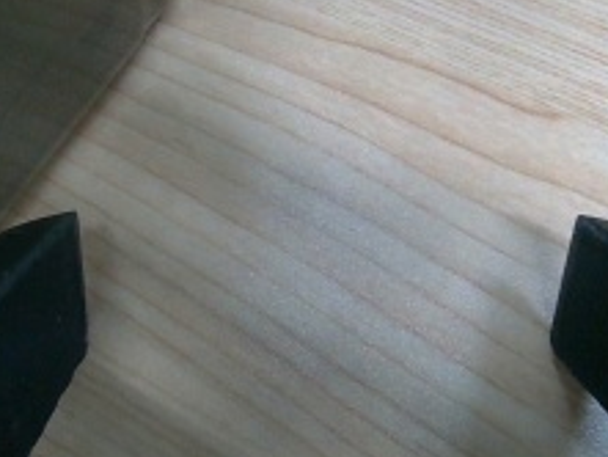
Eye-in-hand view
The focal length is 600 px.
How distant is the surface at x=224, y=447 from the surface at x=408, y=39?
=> approx. 94 mm
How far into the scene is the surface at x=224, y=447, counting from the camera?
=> approx. 93 mm
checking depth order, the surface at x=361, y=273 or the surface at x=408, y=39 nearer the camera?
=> the surface at x=361, y=273
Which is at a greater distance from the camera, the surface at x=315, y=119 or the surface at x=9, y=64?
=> the surface at x=315, y=119
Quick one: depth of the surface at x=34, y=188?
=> approx. 112 mm
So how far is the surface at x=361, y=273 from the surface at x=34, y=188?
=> approx. 64 mm
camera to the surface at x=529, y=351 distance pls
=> approx. 104 mm
